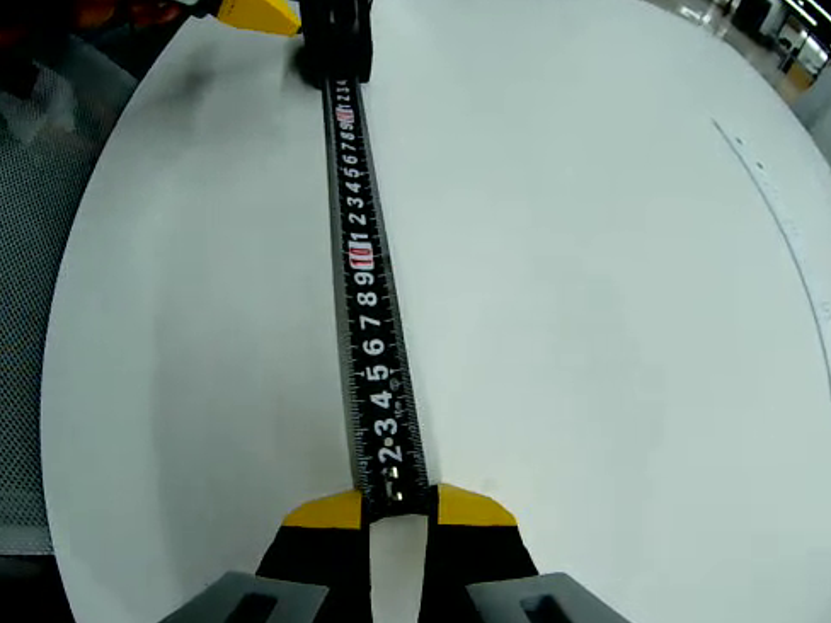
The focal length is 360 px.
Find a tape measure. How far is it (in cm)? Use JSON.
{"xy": [380, 400], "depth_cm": 11.6}
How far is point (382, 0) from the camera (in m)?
0.253
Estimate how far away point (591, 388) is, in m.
0.138
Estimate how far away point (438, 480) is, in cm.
12.6
